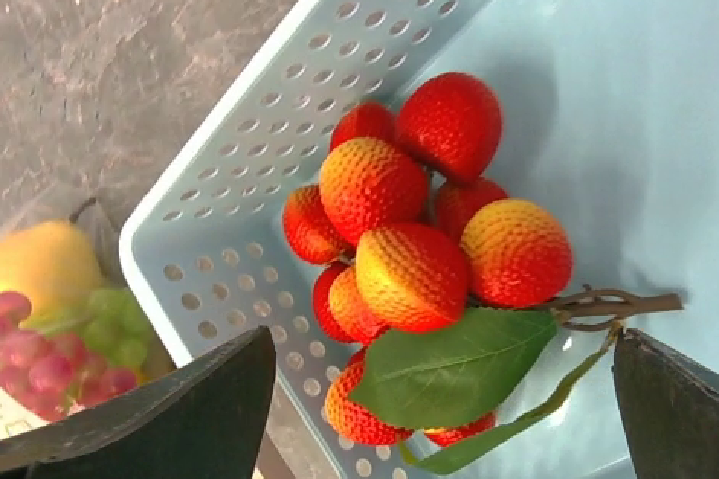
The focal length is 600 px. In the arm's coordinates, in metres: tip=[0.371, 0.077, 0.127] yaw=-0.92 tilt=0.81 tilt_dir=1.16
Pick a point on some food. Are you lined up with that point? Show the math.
Food: pixel (412, 273)
Where the gripper would land, going straight down: (509, 294)
Error right in the picture ≈ -0.023 m
Error up in the picture ≈ 0.008 m
Picture right, in the arm's axes = (cos(yaw), sin(yaw)) = (cos(-0.92), sin(-0.92)) = (0.606, -0.796)
Picture up, in the arm's axes = (-sin(yaw), cos(yaw)) = (0.796, 0.606)
Move = error right × picture right + error up × picture up = -0.023 × (0.606, -0.796) + 0.008 × (0.796, 0.606) = (-0.008, 0.023) m
Goal = tip + move = (0.371, 0.077) + (-0.008, 0.023) = (0.363, 0.100) m
Distance to move = √((-0.008)² + 0.023²) = 0.024 m
Lined up (within 0.02 m)? 0.024 ≥ 0.02, so no
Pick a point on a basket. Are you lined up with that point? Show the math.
Basket: pixel (712, 69)
Where the gripper would land, going straight down: (509, 294)
Error right in the picture ≈ 0.051 m
Error up in the picture ≈ 0.073 m
Picture right, in the arm's axes = (cos(yaw), sin(yaw)) = (cos(-0.92), sin(-0.92)) = (0.606, -0.796)
Picture up, in the arm's axes = (-sin(yaw), cos(yaw)) = (0.796, 0.606)
Move = error right × picture right + error up × picture up = 0.051 × (0.606, -0.796) + 0.073 × (0.796, 0.606) = (0.089, 0.004) m
Goal = tip + move = (0.371, 0.077) + (0.089, 0.004) = (0.460, 0.081) m
Distance to move = √(0.089² + 0.004²) = 0.089 m
Lined up (within 0.02 m)? 0.089 ≥ 0.02, so no
